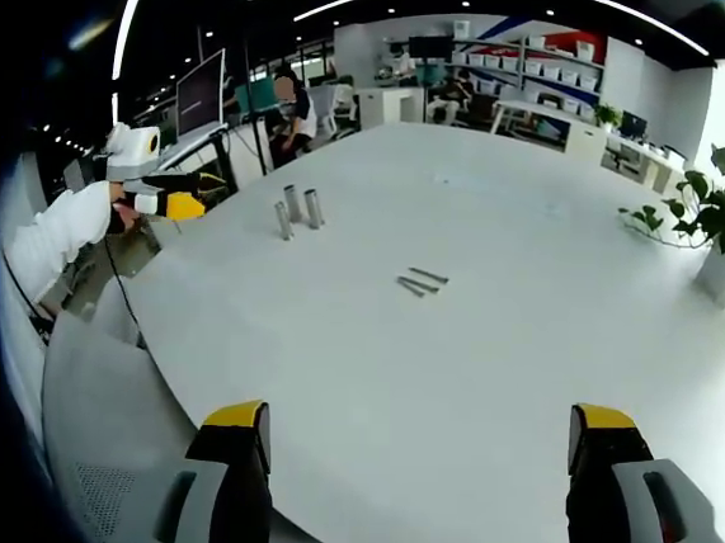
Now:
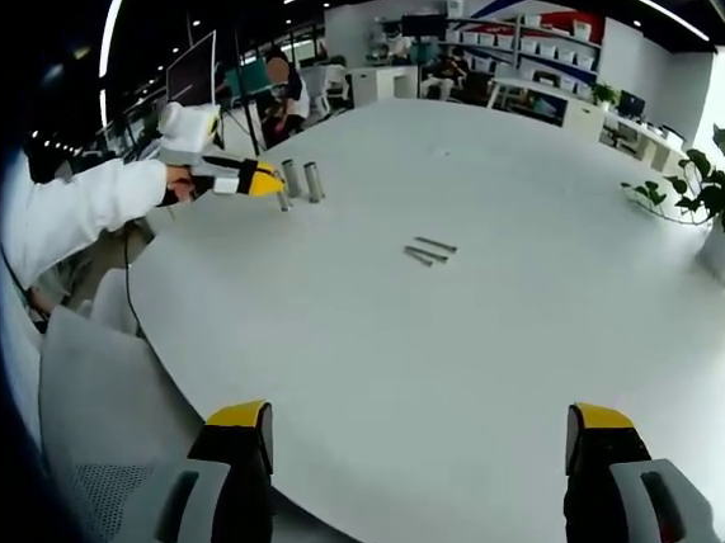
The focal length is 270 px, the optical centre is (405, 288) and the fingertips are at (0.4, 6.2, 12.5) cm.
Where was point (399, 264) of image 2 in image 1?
[392, 294]
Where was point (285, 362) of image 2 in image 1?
[281, 381]
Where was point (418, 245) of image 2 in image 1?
[410, 275]
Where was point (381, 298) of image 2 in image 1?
[373, 327]
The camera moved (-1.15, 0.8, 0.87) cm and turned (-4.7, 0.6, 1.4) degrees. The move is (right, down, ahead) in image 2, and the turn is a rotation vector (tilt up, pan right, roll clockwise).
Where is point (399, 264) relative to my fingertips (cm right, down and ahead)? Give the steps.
Match in image 1: (392, 294)
Lens distortion: small
Without the rotation = (392, 294) rotated by (4.7, -0.6, -1.4) degrees = (389, 272)
Parallax in x = 389 - 399 = -10 px
Pixels from centre = 389 - 405 = -16 px
Depth = (focal length × move right - pixels from centre × move ahead) / parallax = (270 × (-1.15) - (-16) × 0.87) / (-10) = (-310.5 - (-13.92)) / (-10) = -296.58 / (-10) = 29.7 cm
Right of the camera = (x - centre x) × depth / focal length = (399 - 405) × 29.7 / 270 = -0.7 cm
Down from the camera = (y - centre y) × depth / focal length = (264 - 288) × 29.7 / 270 = -2.6 cm
From the fingertips = (right, down, depth) - fingertips = (-0.7, -2.6, 29.7) - (0.4, 6.2, 12.5) = (-1.1, -8.8, 17.2) cm
Between the fingers? no
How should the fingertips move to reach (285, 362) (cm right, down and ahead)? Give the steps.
Match in image 1: (281, 381)
Lens distortion: too large to triangulate
Depth ≈ 22.4 cm
Right of the camera ≈ -11.1 cm
Down from the camera ≈ 6.8 cm
From the fingertips = (right, down, depth) - fingertips = (-11.1, 6.8, 22.4) - (0.4, 6.2, 12.5) = (-11.5, 0.6, 9.9) cm
Between the fingers? no
